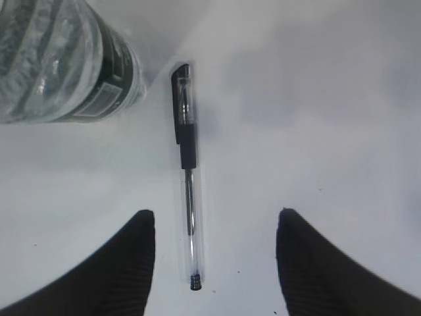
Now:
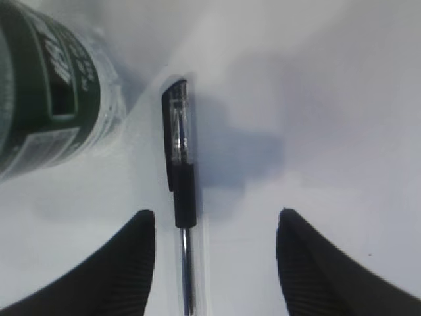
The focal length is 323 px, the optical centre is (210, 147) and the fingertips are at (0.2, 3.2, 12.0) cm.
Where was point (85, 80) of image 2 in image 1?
[126, 59]
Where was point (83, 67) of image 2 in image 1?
[124, 50]
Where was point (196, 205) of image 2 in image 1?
[196, 153]
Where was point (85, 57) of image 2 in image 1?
[124, 45]
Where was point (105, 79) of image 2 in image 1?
[135, 61]
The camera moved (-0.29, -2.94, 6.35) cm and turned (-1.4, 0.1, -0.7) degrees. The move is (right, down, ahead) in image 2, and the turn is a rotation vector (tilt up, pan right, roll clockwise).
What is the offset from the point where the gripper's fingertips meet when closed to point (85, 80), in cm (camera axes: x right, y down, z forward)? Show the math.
Same point in image 1: (126, 59)
Lens distortion: small
Without the rotation = (126, 59) rotated by (1.4, -0.1, 0.7) degrees = (126, 49)
Shift in x = 126 - 85 = 41 px
Pixels from centre = 126 - 210 = -84 px
Depth = (focal length * move right - pixels from centre * move ahead) / shift = (323 * (-0.29) - (-84) * 6.35) / 41 = (-93.67 - (-533.4)) / 41 = 439.73 / 41 = 10.7 cm
Right of the camera = (x - centre x) * depth / focal length = (85 - 210) * 10.7 / 323 = -4.1 cm
Down from the camera = (y - centre y) * depth / focal length = (80 - 147) * 10.7 / 323 = -2.2 cm
From the fingertips = (right, down, depth) - fingertips = (-4.1, -2.2, 10.7) - (0.2, 3.2, 12.0) = (-4.3, -5.4, -1.3) cm
Between the fingers? no
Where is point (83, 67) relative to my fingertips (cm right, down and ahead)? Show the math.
Same point in image 1: (124, 50)
Lens distortion: small
Without the rotation = (124, 50) rotated by (1.4, -0.1, 0.7) degrees = (124, 40)
Shift in x = 124 - 83 = 41 px
Pixels from centre = 124 - 210 = -86 px
Depth = (focal length * move right - pixels from centre * move ahead) / shift = (323 * (-0.29) - (-86) * 6.35) / 41 = (-93.67 - (-546.1)) / 41 = 452.43 / 41 = 11.0 cm
Right of the camera = (x - centre x) * depth / focal length = (83 - 210) * 11.0 / 323 = -4.3 cm
Down from the camera = (y - centre y) * depth / focal length = (67 - 147) * 11.0 / 323 = -2.7 cm
From the fingertips = (right, down, depth) - fingertips = (-4.3, -2.7, 11.0) - (0.2, 3.2, 12.0) = (-4.5, -5.9, -1.0) cm
Between the fingers? no
